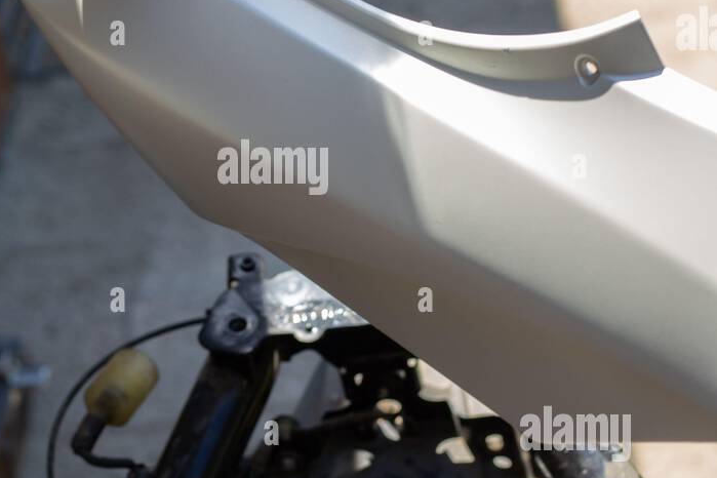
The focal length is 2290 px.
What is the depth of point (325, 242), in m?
1.49
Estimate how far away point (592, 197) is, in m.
1.41
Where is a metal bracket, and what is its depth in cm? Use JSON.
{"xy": [238, 310], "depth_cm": 174.2}
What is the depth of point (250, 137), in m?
1.47
